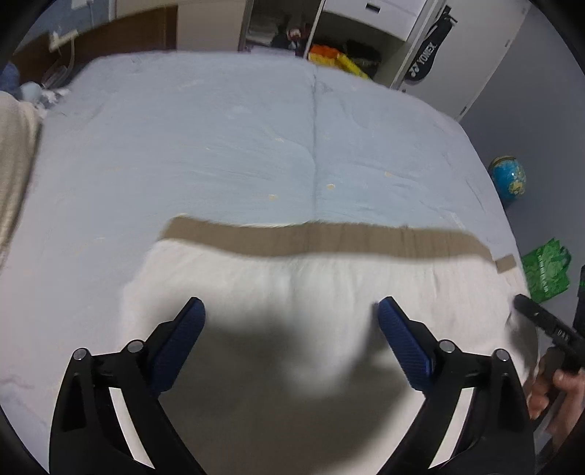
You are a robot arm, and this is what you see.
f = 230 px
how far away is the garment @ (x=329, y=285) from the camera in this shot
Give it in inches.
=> 5.1 inches.
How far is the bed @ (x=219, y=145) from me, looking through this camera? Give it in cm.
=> 32.0 centimeters.
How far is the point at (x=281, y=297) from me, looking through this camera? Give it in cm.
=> 13.1 centimeters.
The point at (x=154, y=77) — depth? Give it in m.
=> 0.405 meters.
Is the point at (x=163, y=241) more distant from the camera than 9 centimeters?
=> Yes.
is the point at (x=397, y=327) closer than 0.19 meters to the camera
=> Yes.
